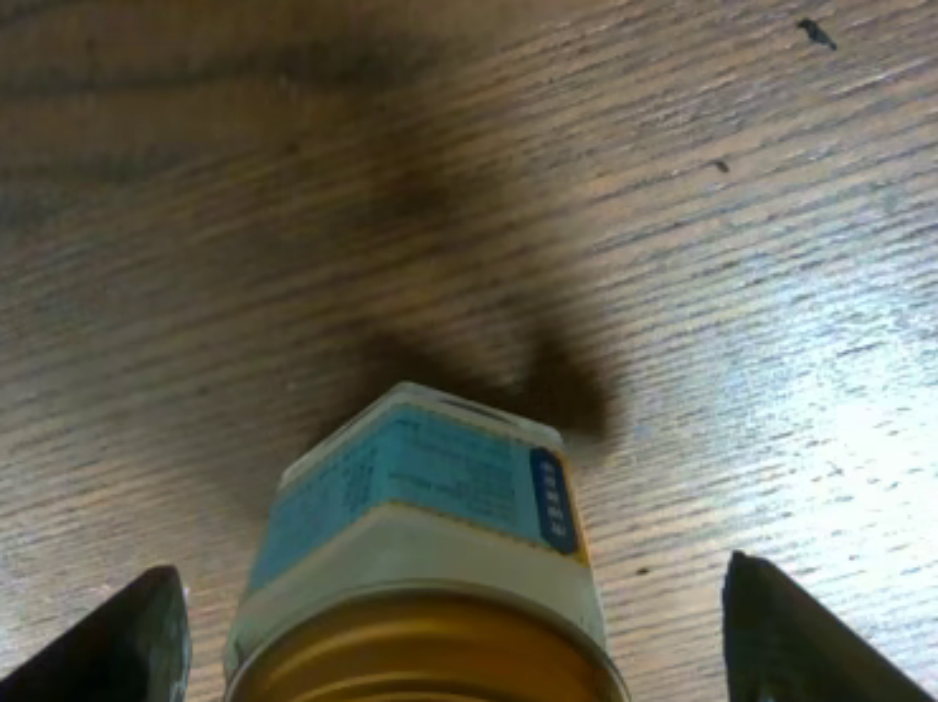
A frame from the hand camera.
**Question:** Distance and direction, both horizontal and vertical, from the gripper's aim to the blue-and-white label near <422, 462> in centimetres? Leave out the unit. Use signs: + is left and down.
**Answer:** (+0.0, -1.8)

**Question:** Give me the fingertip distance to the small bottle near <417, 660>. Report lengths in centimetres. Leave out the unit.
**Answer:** 2.6

